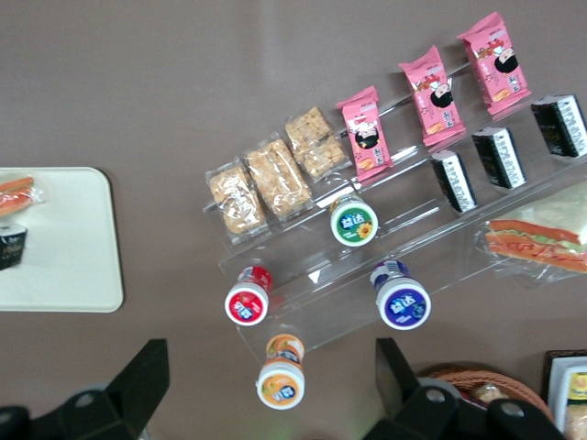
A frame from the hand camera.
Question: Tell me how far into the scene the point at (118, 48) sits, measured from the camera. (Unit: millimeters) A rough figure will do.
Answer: 555 millimeters

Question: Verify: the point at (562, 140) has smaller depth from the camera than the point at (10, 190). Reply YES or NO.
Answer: YES

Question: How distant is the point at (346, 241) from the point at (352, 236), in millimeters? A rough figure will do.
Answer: 10 millimeters

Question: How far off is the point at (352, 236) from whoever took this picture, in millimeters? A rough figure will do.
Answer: 431 millimeters

